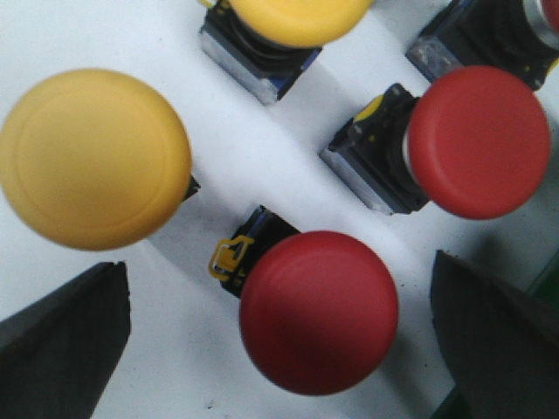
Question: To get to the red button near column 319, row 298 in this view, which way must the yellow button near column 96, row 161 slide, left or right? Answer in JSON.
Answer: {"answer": "right"}

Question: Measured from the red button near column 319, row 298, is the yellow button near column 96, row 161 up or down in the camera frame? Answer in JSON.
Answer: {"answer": "up"}

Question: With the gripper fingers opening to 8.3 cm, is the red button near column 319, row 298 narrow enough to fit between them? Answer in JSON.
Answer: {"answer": true}

